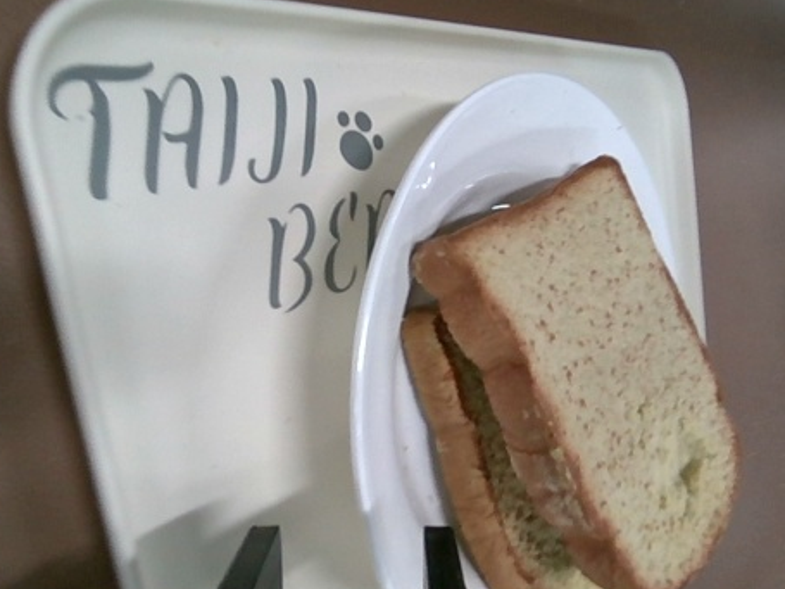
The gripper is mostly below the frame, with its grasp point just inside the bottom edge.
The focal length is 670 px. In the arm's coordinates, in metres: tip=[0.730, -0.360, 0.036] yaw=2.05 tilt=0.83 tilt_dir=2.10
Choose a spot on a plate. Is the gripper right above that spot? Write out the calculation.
Plate: at (528, 130)
Going straight down, the gripper lands at: (257, 526)
Error right in the image: about 0.108 m
Error up in the image: about 0.123 m
Image right, in the arm's axes = (cos(yaw), sin(yaw)) = (cos(2.05), sin(2.05)) = (-0.461, 0.887)
Image up, in the arm's axes = (-sin(yaw), cos(yaw)) = (-0.887, -0.461)
Move = error right * image right + error up * image up = 0.108 * (-0.461, 0.887) + 0.123 * (-0.887, -0.461) = (-0.159, 0.039) m
Target = tip + move = (0.730, -0.360) + (-0.159, 0.039) = (0.571, -0.321) m
Distance to move = sqrt((-0.159)^2 + 0.039^2) = 0.164 m
Lined up (within 0.02 m)? 0.164 >= 0.02, so no
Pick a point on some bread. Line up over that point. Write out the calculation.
Bread: at (554, 291)
Going straight down, the gripper lands at: (257, 526)
Error right in the image: about 0.080 m
Error up in the image: about 0.065 m
Image right, in the arm's axes = (cos(yaw), sin(yaw)) = (cos(2.05), sin(2.05)) = (-0.461, 0.887)
Image up, in the arm's axes = (-sin(yaw), cos(yaw)) = (-0.887, -0.461)
Move = error right * image right + error up * image up = 0.080 * (-0.461, 0.887) + 0.065 * (-0.887, -0.461) = (-0.095, 0.041) m
Target = tip + move = (0.730, -0.360) + (-0.095, 0.041) = (0.635, -0.319) m
Distance to move = sqrt((-0.095)^2 + 0.041^2) = 0.103 m
Lined up before the move (within 0.02 m)? 0.103 >= 0.02, so no
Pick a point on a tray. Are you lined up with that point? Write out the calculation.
Tray: at (218, 144)
Going straight down, the gripper lands at: (257, 526)
Error right in the image: about -0.008 m
Error up in the image: about 0.107 m
Image right, in the arm's axes = (cos(yaw), sin(yaw)) = (cos(2.05), sin(2.05)) = (-0.461, 0.887)
Image up, in the arm's axes = (-sin(yaw), cos(yaw)) = (-0.887, -0.461)
Move = error right * image right + error up * image up = -0.008 * (-0.461, 0.887) + 0.107 * (-0.887, -0.461) = (-0.091, -0.056) m
Target = tip + move = (0.730, -0.360) + (-0.091, -0.056) = (0.639, -0.416) m
Distance to move = sqrt((-0.091)^2 + (-0.056)^2) = 0.107 m
Lined up (within 0.02 m)? 0.107 >= 0.02, so no
